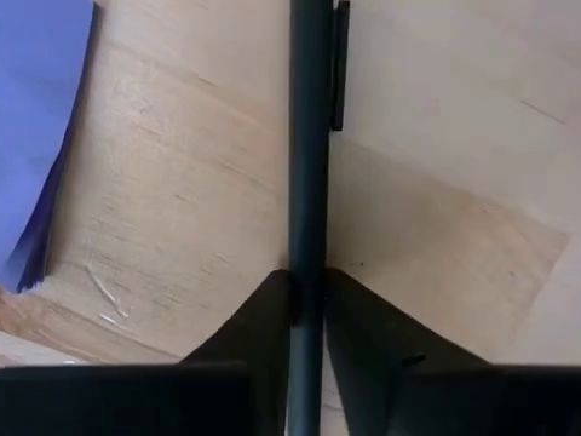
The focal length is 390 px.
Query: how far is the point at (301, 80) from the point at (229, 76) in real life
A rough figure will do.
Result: Between the point at (229, 76) and the point at (301, 80), the distance is 2 cm.
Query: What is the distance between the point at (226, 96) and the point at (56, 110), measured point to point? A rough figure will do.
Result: The 3D distance between the point at (226, 96) and the point at (56, 110) comes to 4 cm.
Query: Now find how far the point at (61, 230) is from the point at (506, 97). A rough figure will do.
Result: Measured in 3D, the distance from the point at (506, 97) to the point at (61, 230) is 12 cm.
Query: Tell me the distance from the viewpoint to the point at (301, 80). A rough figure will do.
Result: The depth of the point at (301, 80) is 9 cm.
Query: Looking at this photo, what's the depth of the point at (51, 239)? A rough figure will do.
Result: Along the camera's viewing axis, the point at (51, 239) is 10 cm out.
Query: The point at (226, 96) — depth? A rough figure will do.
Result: The z-distance from the camera to the point at (226, 96) is 10 cm.
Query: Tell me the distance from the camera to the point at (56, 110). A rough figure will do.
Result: The distance between the lens and the point at (56, 110) is 10 cm.
